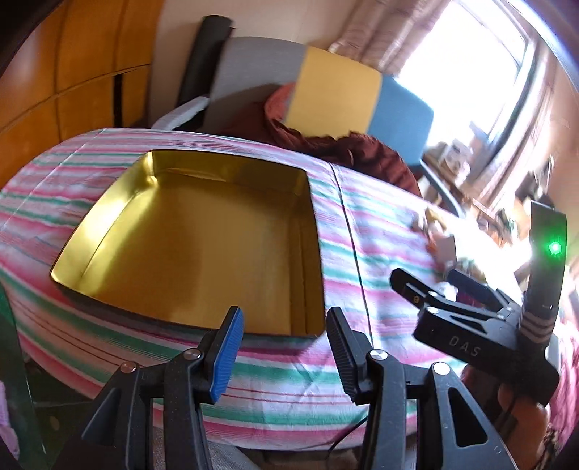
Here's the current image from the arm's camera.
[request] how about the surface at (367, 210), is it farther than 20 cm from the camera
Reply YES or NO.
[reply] YES
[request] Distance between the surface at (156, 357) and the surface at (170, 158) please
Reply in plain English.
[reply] 30.9 cm or so.
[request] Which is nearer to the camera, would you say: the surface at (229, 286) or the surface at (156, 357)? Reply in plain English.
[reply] The surface at (156, 357), by the look of it.
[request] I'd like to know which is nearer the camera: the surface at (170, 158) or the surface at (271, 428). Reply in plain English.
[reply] The surface at (271, 428) is closer to the camera.
